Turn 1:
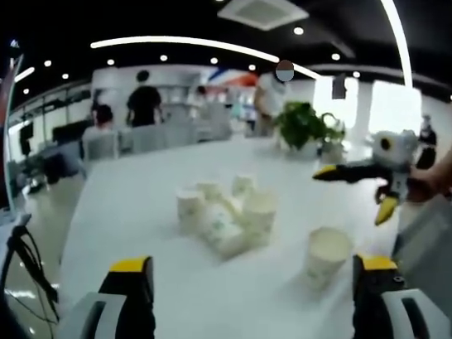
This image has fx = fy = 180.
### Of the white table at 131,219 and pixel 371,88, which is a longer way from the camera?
It's pixel 371,88.

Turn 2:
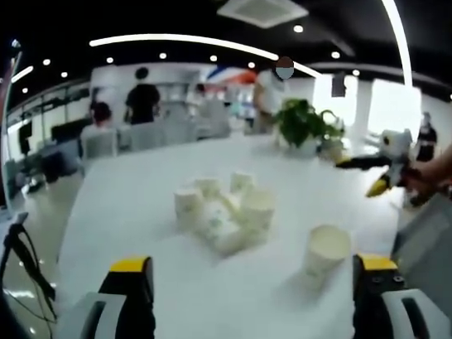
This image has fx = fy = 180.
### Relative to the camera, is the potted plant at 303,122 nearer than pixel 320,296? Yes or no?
No.

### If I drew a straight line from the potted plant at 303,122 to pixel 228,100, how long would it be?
About 460.9 cm, straight-line.

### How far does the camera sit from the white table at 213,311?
Depth: 17.5 cm.

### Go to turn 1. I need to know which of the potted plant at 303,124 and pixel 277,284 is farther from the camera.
The potted plant at 303,124 is the more distant one.

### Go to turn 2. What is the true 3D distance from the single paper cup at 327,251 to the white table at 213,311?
The distance is about 16.7 cm.

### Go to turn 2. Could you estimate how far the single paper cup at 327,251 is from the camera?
About 17.8 cm.

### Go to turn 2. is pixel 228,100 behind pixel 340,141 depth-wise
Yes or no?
Yes.

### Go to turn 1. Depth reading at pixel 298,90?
Depth: 555.4 cm.

